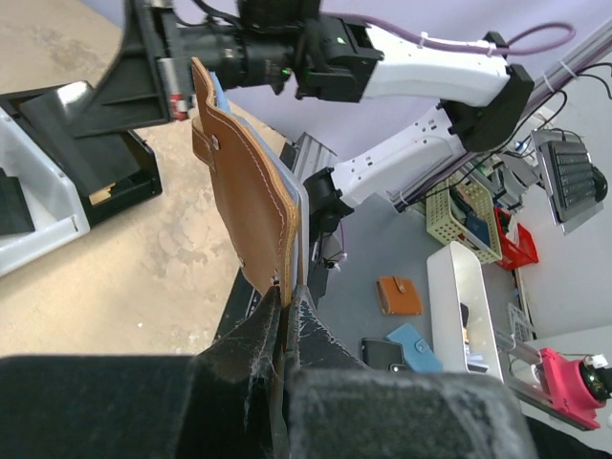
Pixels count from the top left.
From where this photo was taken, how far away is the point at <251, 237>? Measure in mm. It's roughly 152 mm from the lens.
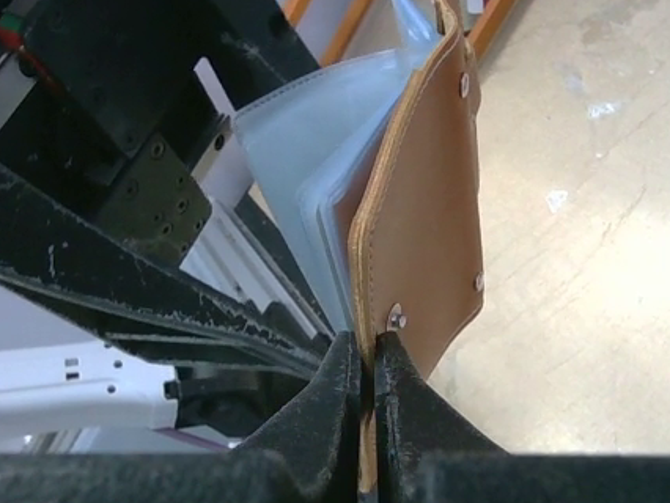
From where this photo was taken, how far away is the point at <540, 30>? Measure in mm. It's roughly 486 mm from the lens.
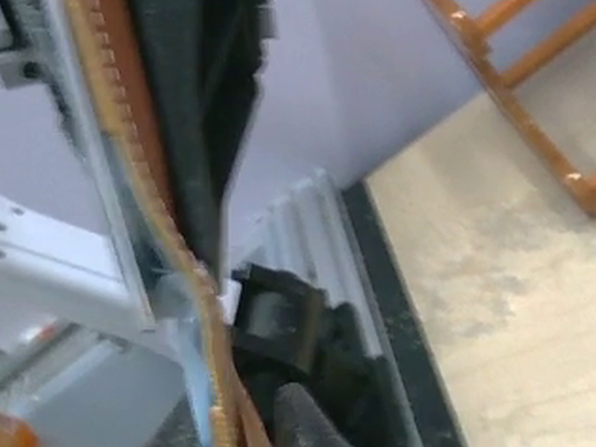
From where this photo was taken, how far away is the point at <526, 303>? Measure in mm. It's roughly 542 mm from the lens.
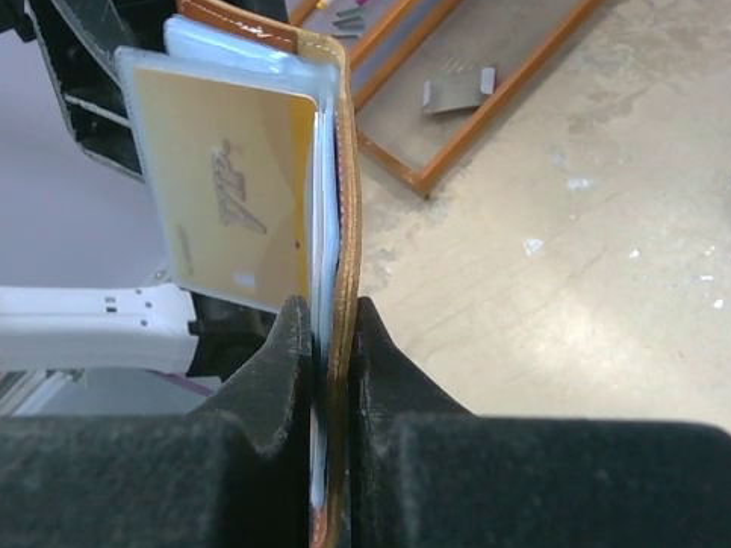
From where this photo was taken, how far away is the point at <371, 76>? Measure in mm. It's roughly 716 mm from the lens.
